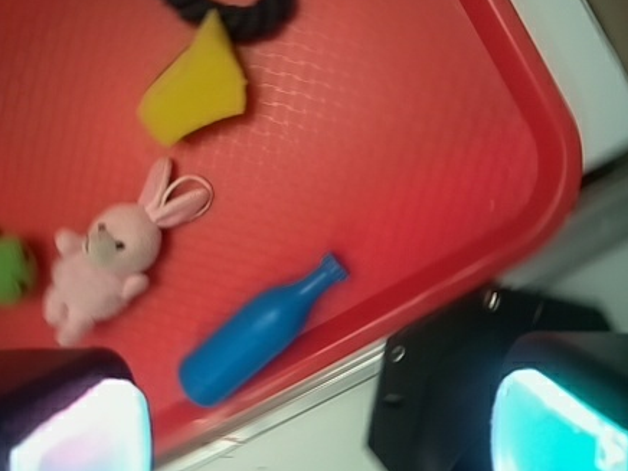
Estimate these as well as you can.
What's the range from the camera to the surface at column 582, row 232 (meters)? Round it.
0.27 meters

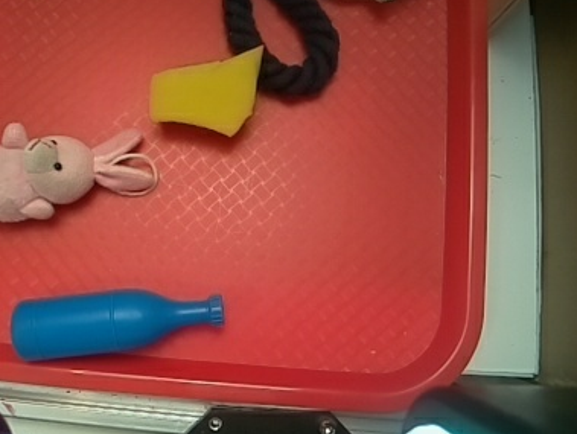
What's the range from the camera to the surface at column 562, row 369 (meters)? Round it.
0.30 meters

